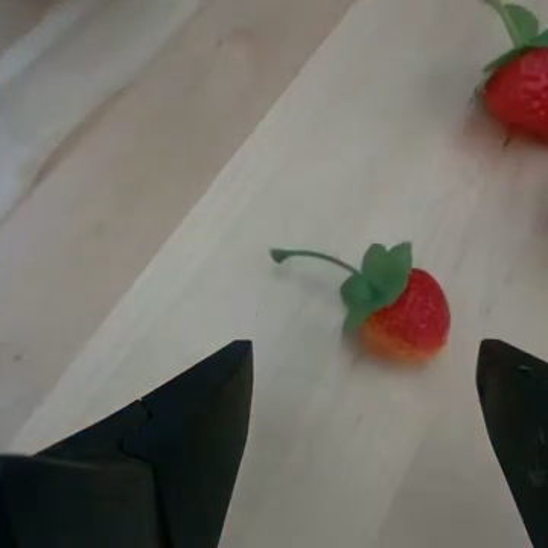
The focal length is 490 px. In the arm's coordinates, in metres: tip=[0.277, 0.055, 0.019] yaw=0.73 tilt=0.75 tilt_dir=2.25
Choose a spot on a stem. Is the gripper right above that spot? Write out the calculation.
Stem: at (279, 253)
Spot straight below the gripper: (340, 388)
Error right in the image ≈ -0.018 m
Error up in the image ≈ 0.040 m
Image right, in the arm's axes = (cos(yaw), sin(yaw)) = (cos(0.73), sin(0.73)) = (0.745, 0.667)
Image up, in the arm's axes = (-sin(yaw), cos(yaw)) = (-0.667, 0.745)
Move = error right × image right + error up × image up = -0.018 × (0.745, 0.667) + 0.040 × (-0.667, 0.745) = (-0.040, 0.018) m
Target = tip + move = (0.277, 0.055) + (-0.040, 0.018) = (0.237, 0.073) m
Length of the move = √((-0.040)² + 0.018²) = 0.044 m
Lined up (within 0.02 m)? 0.044 ≥ 0.02, so no
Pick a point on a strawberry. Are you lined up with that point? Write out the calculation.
Strawberry: at (393, 297)
Spot straight below the gripper: (340, 388)
Error right in the image ≈ 0.012 m
Error up in the image ≈ 0.021 m
Image right, in the arm's axes = (cos(yaw), sin(yaw)) = (cos(0.73), sin(0.73)) = (0.745, 0.667)
Image up, in the arm's axes = (-sin(yaw), cos(yaw)) = (-0.667, 0.745)
Move = error right × image right + error up × image up = 0.012 × (0.745, 0.667) + 0.021 × (-0.667, 0.745) = (-0.005, 0.024) m
Target = tip + move = (0.277, 0.055) + (-0.005, 0.024) = (0.272, 0.079) m
Length of the move = √((-0.005)² + 0.024²) = 0.025 m
Lined up (within 0.02 m)? 0.025 ≥ 0.02, so no
